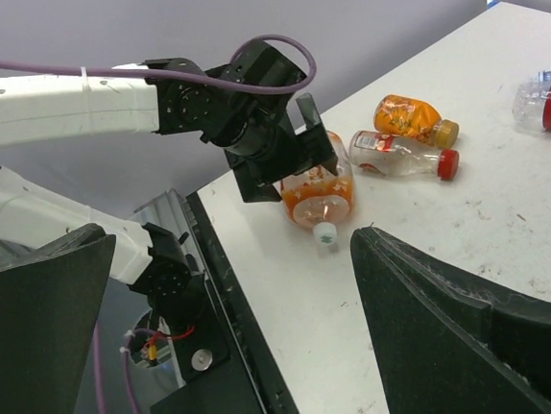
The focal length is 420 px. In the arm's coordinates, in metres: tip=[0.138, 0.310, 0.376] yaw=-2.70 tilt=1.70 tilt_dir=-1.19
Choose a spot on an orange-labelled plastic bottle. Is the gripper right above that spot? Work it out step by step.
Orange-labelled plastic bottle: at (313, 198)
Where the gripper would land: below the image
Gap right in the image ≈ -0.022 m
Gap up in the image ≈ 0.320 m
Image right, in the arm's axes = (cos(yaw), sin(yaw)) = (cos(-2.70), sin(-2.70)) = (-0.904, -0.427)
Image up, in the arm's axes = (-sin(yaw), cos(yaw)) = (0.427, -0.904)
Move = gap right × image right + gap up × image up = -0.022 × (-0.904, -0.427) + 0.320 × (0.427, -0.904) = (0.157, -0.280) m
Goal = tip + move = (0.138, 0.310) + (0.157, -0.280) = (0.295, 0.030) m
Length of the move = √(0.157² + (-0.280)²) = 0.321 m
Lined up (within 0.02 m)? 0.321 ≥ 0.02, so no
